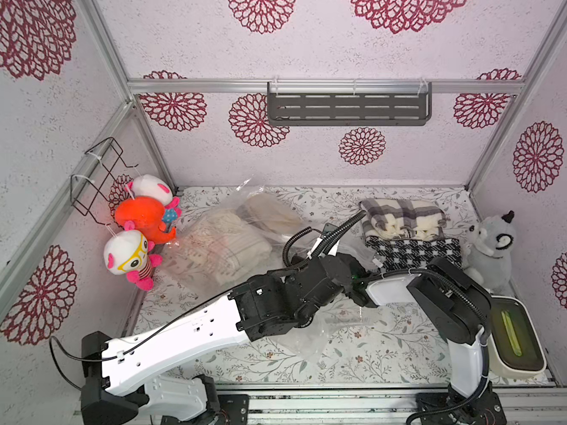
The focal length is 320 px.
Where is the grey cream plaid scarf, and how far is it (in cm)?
(412, 219), 105.9 cm
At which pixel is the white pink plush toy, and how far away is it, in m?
(151, 185), 0.958 m
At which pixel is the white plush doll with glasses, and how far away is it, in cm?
(125, 252), 81.1 cm
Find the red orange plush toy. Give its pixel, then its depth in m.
(146, 214), 0.890 m
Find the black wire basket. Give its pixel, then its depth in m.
(101, 168), 0.806 m
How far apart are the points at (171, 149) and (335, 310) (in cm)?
80.2
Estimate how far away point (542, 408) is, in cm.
77.2
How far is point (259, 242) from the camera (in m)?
0.980
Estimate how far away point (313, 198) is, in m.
1.207
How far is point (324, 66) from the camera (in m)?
0.919
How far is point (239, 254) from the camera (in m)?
0.931
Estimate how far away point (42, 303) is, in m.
0.672
